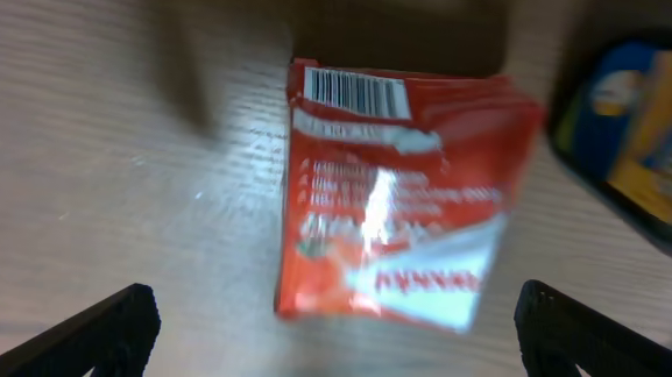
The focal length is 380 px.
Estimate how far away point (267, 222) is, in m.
0.147
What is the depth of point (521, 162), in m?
0.101
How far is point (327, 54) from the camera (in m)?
0.118
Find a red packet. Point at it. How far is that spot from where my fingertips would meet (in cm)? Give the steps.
Where the fingertips would meet: at (324, 302), depth ≈ 9.5 cm
Red packet: at (411, 144), depth ≈ 9.7 cm
Forward = object depth - fingertip depth = 9.7 - 9.5 = 0.2 cm
Right of the fingertips ≈ 2.2 cm
Down from the fingertips ≈ -4.0 cm
Straight-line distance = sqrt(forward^2 + right^2 + down^2) = sqrt(0.2^2 + 2.2^2 + (-4.0)^2) = 4.6 cm
